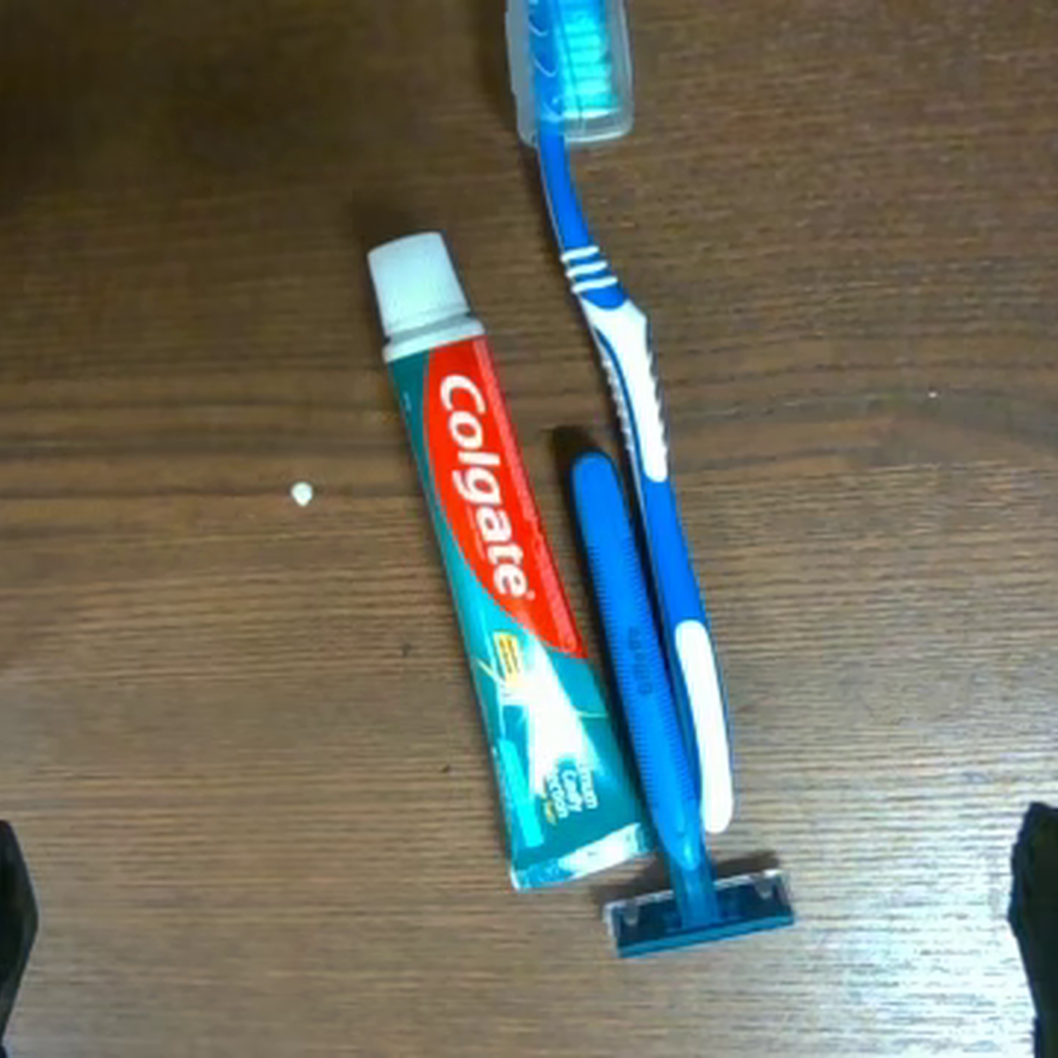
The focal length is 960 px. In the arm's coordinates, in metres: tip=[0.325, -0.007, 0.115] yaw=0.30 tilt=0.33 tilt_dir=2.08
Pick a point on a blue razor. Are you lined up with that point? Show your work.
Blue razor: pixel (642, 733)
Going straight down, the gripper lands at: (525, 638)
Gap right in the image: about 0.025 m
Gap up in the image: about -0.020 m
Image right, in the arm's axes = (cos(yaw), sin(yaw)) = (cos(0.30), sin(0.30)) = (0.955, 0.296)
Image up, in the arm's axes = (-sin(yaw), cos(yaw)) = (-0.296, 0.955)
Move = gap right * image right + gap up * image up = 0.025 * (0.955, 0.296) + (-0.020) * (-0.296, 0.955) = (0.030, -0.012) m
New position = tip + move = (0.325, -0.007) + (0.030, -0.012) = (0.355, -0.019) m
Length of the move = sqrt(0.030^2 + (-0.012)^2) = 0.032 m
Lined up (within 0.02 m)? 0.032 >= 0.02, so no
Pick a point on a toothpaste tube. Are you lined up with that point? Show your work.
Toothpaste tube: pixel (495, 589)
Going straight down, the gripper lands at: (525, 638)
Gap right in the image: about -0.006 m
Gap up in the image: about 0.011 m
Image right, in the arm's axes = (cos(yaw), sin(yaw)) = (cos(0.30), sin(0.30)) = (0.955, 0.296)
Image up, in the arm's axes = (-sin(yaw), cos(yaw)) = (-0.296, 0.955)
Move = gap right * image right + gap up * image up = -0.006 * (0.955, 0.296) + 0.011 * (-0.296, 0.955) = (-0.009, 0.009) m
New position = tip + move = (0.325, -0.007) + (-0.009, 0.009) = (0.316, 0.002) m
Length of the move = sqrt((-0.009)^2 + 0.009^2) = 0.013 m
Lined up (within 0.02 m)? 0.013 < 0.02, so yes
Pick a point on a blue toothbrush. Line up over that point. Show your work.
Blue toothbrush: pixel (615, 324)
Going straight down, the gripper lands at: (525, 638)
Gap right in the image: about 0.018 m
Gap up in the image: about 0.067 m
Image right, in the arm's axes = (cos(yaw), sin(yaw)) = (cos(0.30), sin(0.30)) = (0.955, 0.296)
Image up, in the arm's axes = (-sin(yaw), cos(yaw)) = (-0.296, 0.955)
Move = gap right * image right + gap up * image up = 0.018 * (0.955, 0.296) + 0.067 * (-0.296, 0.955) = (-0.003, 0.069) m
New position = tip + move = (0.325, -0.007) + (-0.003, 0.069) = (0.322, 0.062) m
Length of the move = sqrt((-0.003)^2 + 0.069^2) = 0.069 m
Lined up before moving (within 0.02 m)? 0.069 >= 0.02, so no
